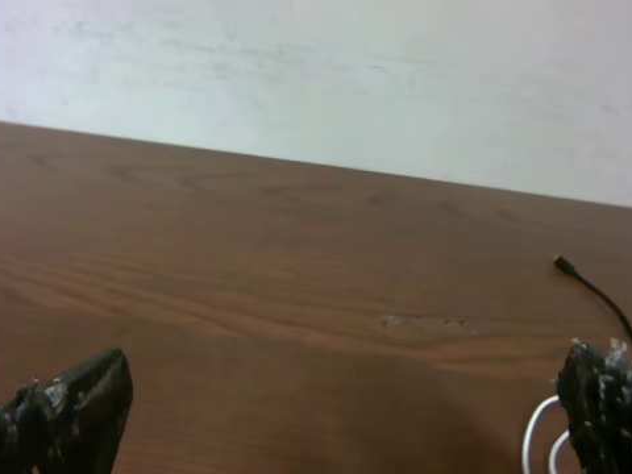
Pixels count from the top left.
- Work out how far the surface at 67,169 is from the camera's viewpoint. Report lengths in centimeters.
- roughly 54.5 centimeters
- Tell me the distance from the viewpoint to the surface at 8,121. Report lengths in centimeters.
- roughly 66.1 centimeters
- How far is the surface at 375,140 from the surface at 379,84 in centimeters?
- roughly 7.4 centimeters
